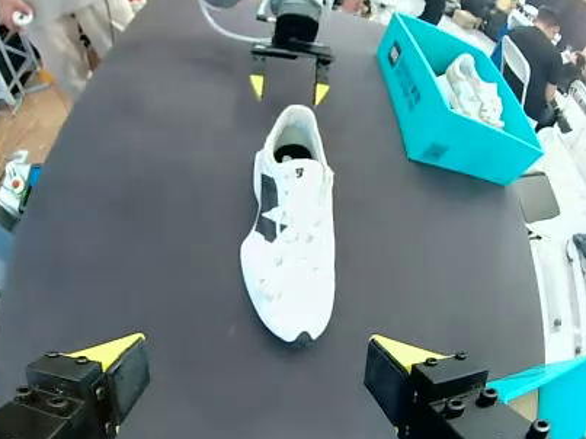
> Where along the depth axis is the shoe at (287, 253), counting from the camera (inches)?
13.0
> Teleop here, how wide is the shoe at (287, 253) so I can set the jaws (inches)?
3.6
> Tell me how far it is between the shoebox at (442, 137) and the black insole at (293, 148). (Unit: inches)
10.9
> what depth is the black insole at
(Unit: inches)
16.1
